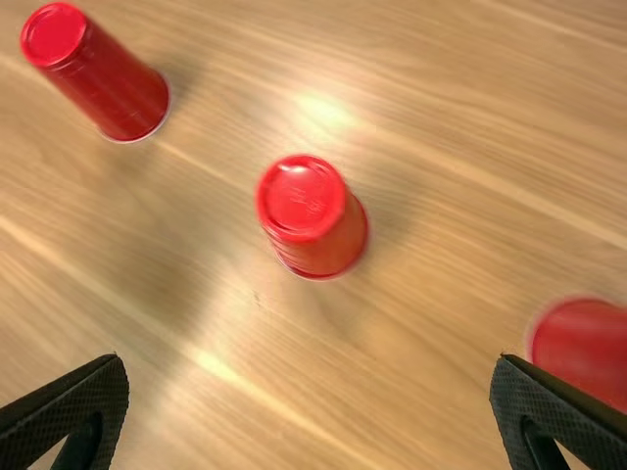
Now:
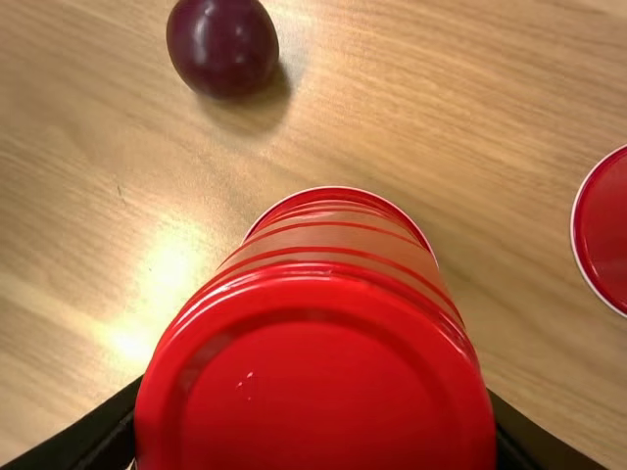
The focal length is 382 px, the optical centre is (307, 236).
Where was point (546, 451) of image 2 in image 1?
on the gripper
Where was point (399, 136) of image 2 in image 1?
[423, 280]
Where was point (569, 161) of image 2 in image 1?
[526, 304]
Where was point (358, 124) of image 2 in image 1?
[399, 271]
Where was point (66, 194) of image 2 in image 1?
[224, 296]
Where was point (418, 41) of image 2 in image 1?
[438, 224]
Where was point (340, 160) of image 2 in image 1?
[388, 292]
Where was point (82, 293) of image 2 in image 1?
[230, 356]
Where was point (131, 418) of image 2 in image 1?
on the gripper
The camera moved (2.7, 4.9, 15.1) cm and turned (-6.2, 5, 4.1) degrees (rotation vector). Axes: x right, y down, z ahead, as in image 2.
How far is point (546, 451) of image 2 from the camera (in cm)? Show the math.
Match in image 1: it moves with the camera, so can't triangulate
Depth by eye ≈ 5.9 cm
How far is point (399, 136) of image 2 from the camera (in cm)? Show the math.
Match in image 1: (423, 280)
Lens distortion: small
With the camera's turn undone = (423, 280) rotated by (6.2, -5, -4.1) degrees = (388, 231)
Disparity in y = 231 - 136 = 95 px
Pixels from centre = 231 - 236 = -5 px
Depth = (focal length * move down - pixels from centre * move ahead) / disparity = (382 * 4.9 - (-5) * 15.1) / 95 = (1871.8 - (-75.5)) / 95 = 1947.3 / 95 = 20.5 cm
